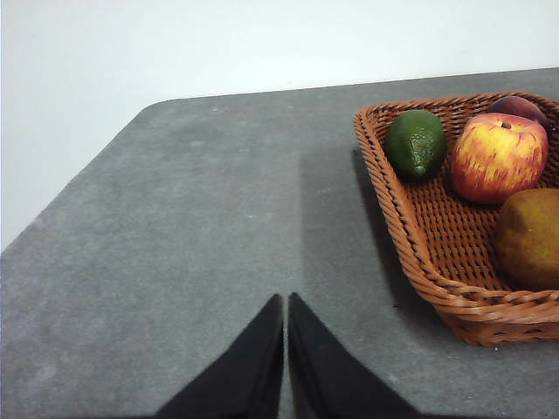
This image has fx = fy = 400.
Prompt: In this picture, how far from the camera is the golden oval fruit seen at [530, 237] (cm)?
Response: 23.2 cm

Prompt: Point [116, 34] or the apple seen at [498, 156], which one's closer?
Response: The apple seen at [498, 156]

Prompt: Tell me the distance from the camera to the avocado seen at [417, 143]. Answer in cm.
Response: 35.0 cm

Prompt: Work out how far the dark plum seen at [517, 106] is from the camera's viewpoint. Answer in cm.
Response: 35.4 cm

Prompt: In three-dimensional space, how far apart are the golden oval fruit seen at [530, 237] and the dark plum seen at [517, 106] (cm)?
Response: 17.5 cm

Prompt: Need depth of point [534, 149] from the camera. Answer in cm.
Response: 29.6 cm

